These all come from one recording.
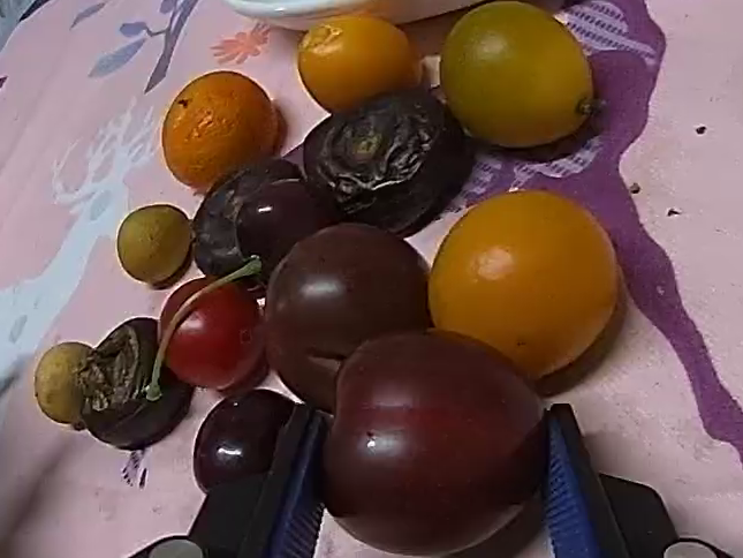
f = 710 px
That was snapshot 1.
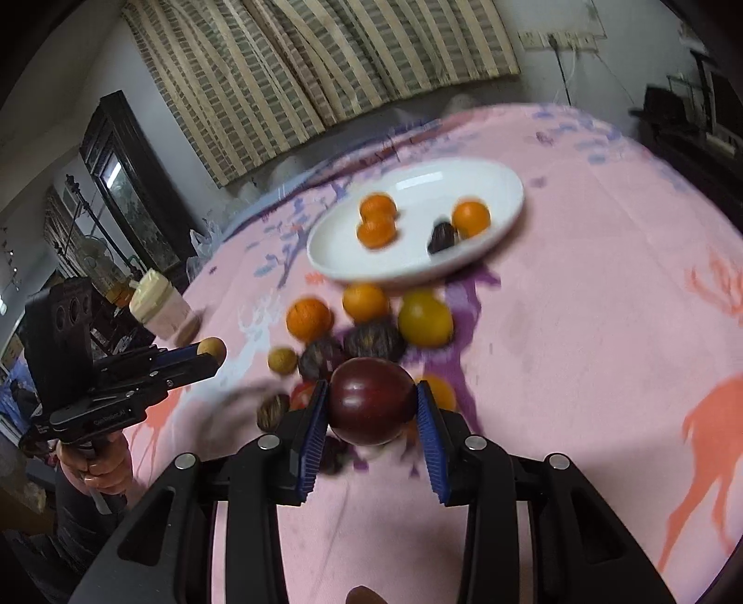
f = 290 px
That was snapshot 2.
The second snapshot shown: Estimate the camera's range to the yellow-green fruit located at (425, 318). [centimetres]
18.9

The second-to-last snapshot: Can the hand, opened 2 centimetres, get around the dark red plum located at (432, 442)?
no

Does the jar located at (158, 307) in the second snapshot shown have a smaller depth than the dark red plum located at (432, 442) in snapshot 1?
no

